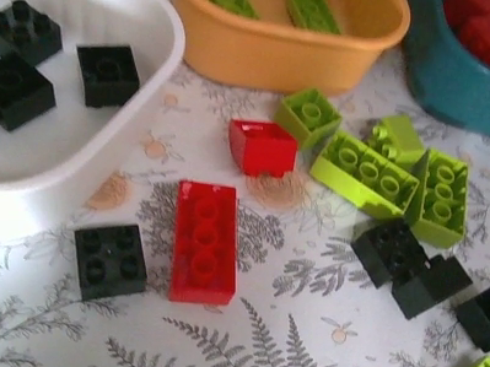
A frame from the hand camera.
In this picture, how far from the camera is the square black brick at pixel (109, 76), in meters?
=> 0.278 meters.
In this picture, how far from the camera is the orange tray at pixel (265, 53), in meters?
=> 0.298 meters.
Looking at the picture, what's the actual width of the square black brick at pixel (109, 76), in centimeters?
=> 3.2 centimeters.
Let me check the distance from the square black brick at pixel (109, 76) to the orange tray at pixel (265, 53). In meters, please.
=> 0.096 meters.
